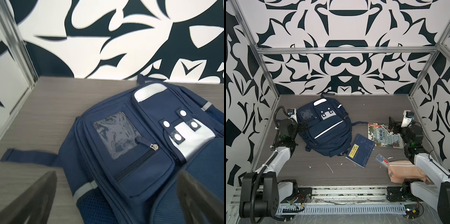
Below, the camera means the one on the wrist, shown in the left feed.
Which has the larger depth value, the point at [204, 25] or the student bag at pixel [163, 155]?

point at [204, 25]

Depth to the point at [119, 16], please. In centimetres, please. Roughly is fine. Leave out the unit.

38

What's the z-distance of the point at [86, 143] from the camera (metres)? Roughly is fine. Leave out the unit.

0.23

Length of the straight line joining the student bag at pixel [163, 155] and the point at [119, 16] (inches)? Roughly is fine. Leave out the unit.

15

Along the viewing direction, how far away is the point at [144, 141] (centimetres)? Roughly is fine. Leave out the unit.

24

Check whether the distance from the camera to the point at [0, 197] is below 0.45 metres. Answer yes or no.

yes

